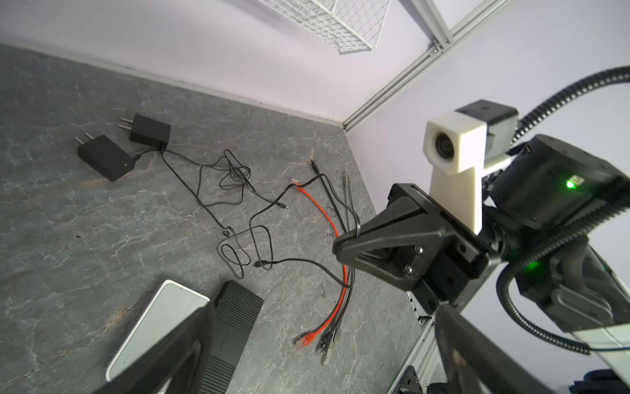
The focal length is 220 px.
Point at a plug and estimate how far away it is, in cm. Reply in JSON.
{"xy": [149, 133], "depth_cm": 34.7}
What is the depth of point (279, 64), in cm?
52.4
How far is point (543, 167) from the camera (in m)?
0.175
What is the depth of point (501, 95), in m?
0.602
